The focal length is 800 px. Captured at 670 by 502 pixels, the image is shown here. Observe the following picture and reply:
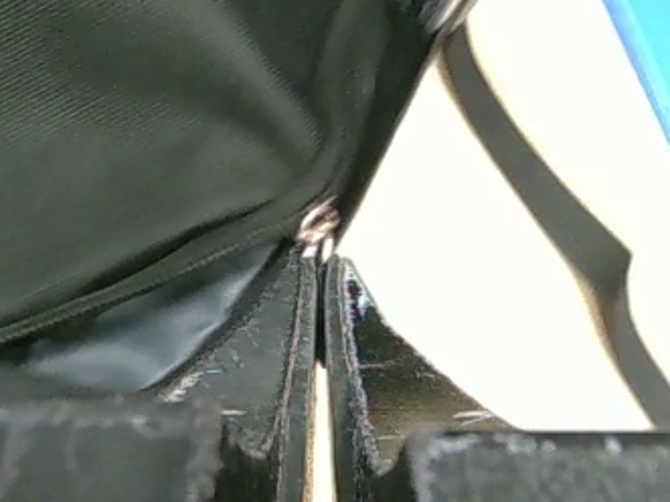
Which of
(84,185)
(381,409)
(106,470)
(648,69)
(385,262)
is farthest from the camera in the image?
(648,69)

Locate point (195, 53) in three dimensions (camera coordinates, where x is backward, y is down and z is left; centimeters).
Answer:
(-20.1, -5.1, 3.6)

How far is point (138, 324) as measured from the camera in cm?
21.7

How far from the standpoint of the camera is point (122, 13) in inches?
7.55

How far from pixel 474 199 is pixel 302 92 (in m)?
0.137

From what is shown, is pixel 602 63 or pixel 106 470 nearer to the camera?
pixel 106 470

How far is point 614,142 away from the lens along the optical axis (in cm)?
36.0

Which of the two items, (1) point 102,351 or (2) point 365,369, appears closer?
(2) point 365,369

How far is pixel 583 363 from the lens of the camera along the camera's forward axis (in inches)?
13.24

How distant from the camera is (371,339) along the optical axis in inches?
4.03

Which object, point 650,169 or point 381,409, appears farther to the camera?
point 650,169

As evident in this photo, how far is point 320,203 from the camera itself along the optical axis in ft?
0.693

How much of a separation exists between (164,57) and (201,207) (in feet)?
0.132

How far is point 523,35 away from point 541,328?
13.0cm

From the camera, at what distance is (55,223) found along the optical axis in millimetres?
209

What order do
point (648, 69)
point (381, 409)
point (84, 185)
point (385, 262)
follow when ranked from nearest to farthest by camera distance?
point (381, 409), point (84, 185), point (385, 262), point (648, 69)

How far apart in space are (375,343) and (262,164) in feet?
0.392

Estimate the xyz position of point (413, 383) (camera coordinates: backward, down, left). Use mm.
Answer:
(-87, 14, -8)

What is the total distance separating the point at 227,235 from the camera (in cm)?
21.1

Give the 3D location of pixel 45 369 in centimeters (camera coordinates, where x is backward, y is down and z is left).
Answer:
(-21.5, 3.1, 7.7)

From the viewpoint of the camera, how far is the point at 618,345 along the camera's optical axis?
0.343m

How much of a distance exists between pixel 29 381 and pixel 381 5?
0.454 feet

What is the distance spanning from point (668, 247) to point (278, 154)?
0.738ft
